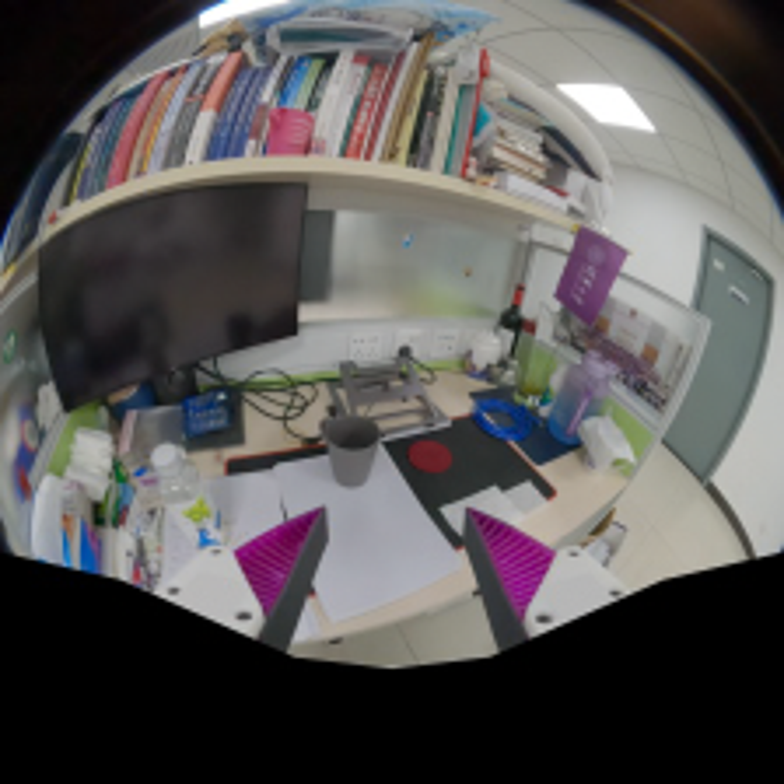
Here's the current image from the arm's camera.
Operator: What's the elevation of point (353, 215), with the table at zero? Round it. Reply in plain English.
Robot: Its height is 40cm.
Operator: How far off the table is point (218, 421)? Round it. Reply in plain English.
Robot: It's 3cm up.
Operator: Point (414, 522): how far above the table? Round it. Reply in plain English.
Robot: It's 0cm up.
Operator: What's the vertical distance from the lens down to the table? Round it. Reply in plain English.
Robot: The camera is at 42cm.
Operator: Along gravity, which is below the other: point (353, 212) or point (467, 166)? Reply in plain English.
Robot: Point (353, 212) is lower.
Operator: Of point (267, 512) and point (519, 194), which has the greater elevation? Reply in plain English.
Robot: Point (519, 194) is higher.
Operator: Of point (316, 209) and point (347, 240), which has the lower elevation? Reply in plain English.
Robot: It's point (347, 240).
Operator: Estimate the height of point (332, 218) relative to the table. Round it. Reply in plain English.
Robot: It's 40cm up.
